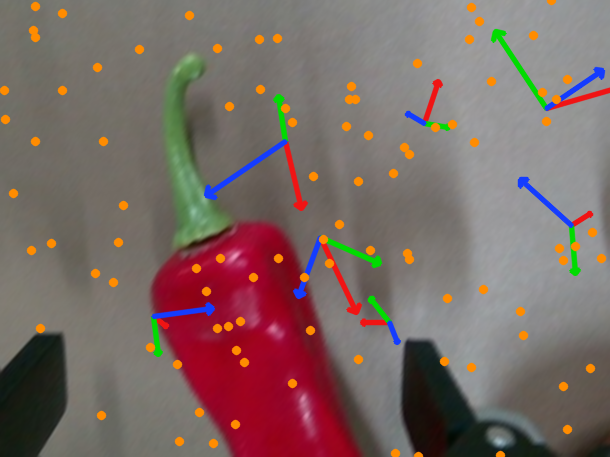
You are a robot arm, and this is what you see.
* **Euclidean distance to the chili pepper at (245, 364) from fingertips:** 2.9 centimeters
